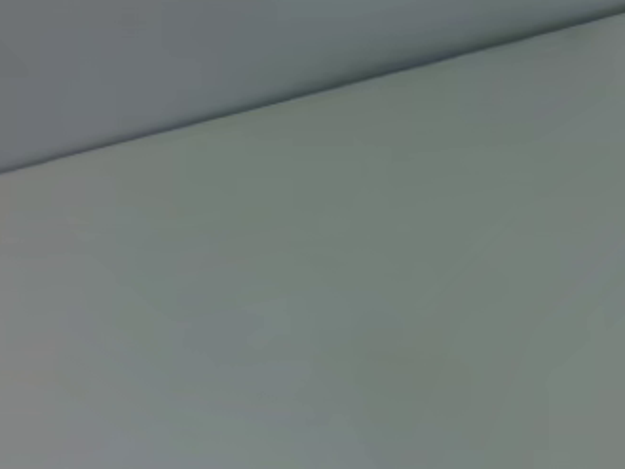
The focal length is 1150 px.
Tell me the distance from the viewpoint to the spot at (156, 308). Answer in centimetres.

36.0

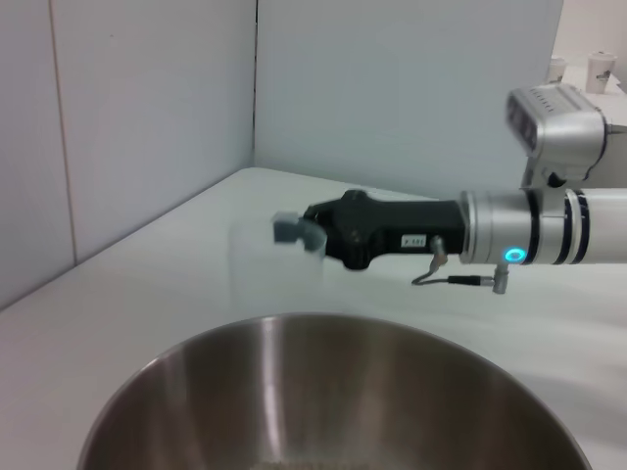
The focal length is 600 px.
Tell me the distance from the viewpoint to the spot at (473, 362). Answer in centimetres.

33.3

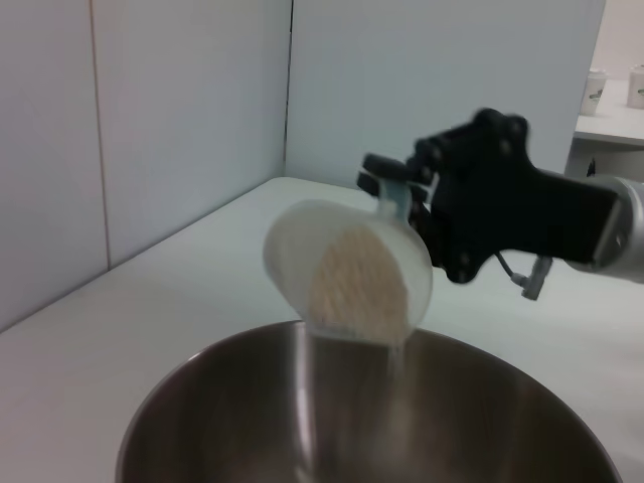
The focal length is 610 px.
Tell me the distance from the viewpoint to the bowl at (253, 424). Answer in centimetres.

36.2

